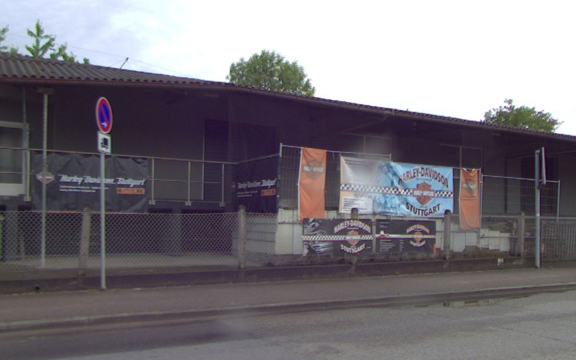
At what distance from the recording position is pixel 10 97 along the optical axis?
44.9 ft

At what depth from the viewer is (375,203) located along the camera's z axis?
14.1m

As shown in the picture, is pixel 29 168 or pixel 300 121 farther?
pixel 300 121

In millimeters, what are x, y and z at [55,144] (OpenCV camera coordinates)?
(-6241, -932, 13839)

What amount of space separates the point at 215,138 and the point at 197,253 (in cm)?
430

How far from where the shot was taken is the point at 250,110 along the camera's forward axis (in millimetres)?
16980

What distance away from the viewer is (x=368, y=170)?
46.0 ft

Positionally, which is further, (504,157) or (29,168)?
(504,157)

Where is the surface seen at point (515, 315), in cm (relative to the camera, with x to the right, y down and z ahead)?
(346, 199, 817)

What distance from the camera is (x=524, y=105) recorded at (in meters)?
64.8

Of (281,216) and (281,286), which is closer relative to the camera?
(281,286)

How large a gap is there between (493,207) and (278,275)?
14.9 m

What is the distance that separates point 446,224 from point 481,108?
51.8m

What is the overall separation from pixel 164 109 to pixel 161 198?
3082 millimetres

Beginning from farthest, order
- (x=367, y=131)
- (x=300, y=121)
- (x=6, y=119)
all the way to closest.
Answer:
1. (x=367, y=131)
2. (x=300, y=121)
3. (x=6, y=119)

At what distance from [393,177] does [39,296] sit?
9.51 meters

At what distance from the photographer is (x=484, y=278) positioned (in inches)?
474

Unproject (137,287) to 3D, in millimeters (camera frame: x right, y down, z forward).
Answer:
(-2705, 1850, 9177)

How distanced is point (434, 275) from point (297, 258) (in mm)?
3204

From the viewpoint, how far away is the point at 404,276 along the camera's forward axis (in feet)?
39.4

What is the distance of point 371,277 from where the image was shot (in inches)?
457

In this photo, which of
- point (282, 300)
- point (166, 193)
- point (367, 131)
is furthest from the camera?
point (367, 131)

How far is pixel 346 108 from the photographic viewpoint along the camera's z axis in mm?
15898
